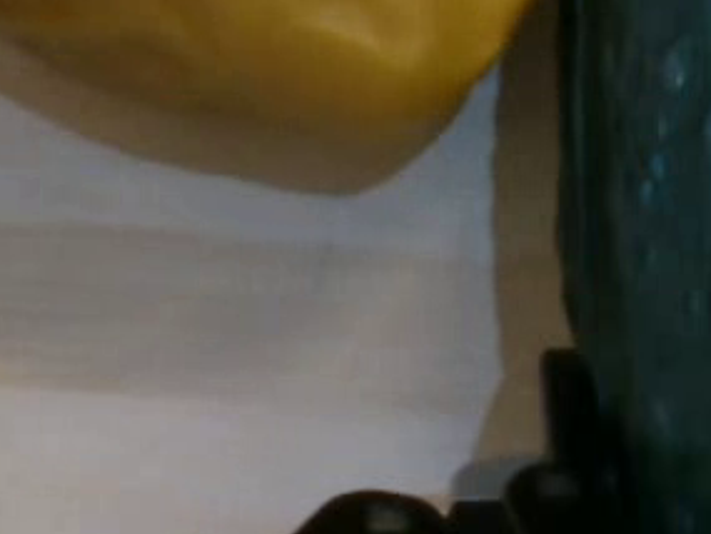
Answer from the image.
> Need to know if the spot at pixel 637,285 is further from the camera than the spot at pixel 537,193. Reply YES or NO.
NO
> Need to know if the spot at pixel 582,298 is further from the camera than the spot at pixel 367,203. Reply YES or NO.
NO
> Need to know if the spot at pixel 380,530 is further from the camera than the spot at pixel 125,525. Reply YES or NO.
NO
